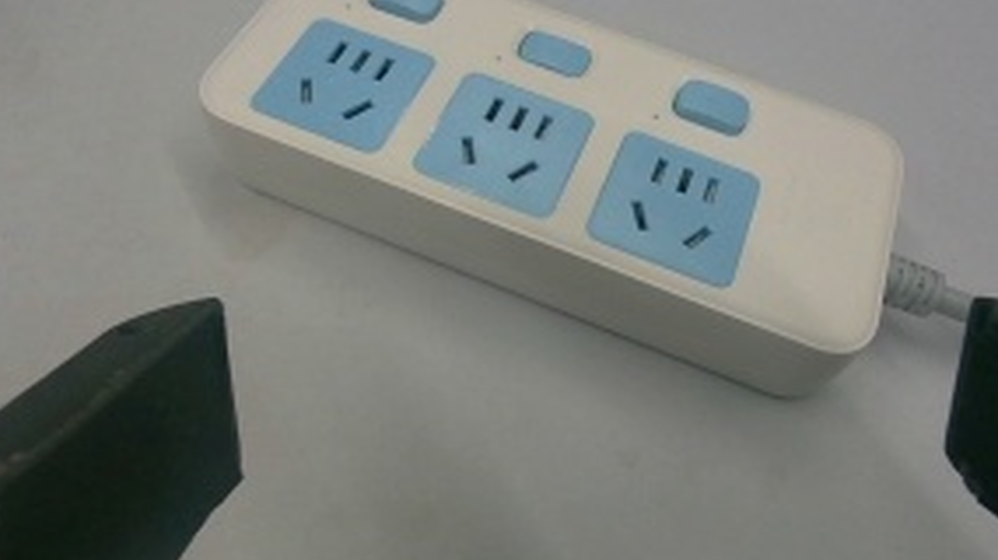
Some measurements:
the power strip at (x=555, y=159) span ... 0.164 m
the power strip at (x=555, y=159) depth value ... 0.176 m
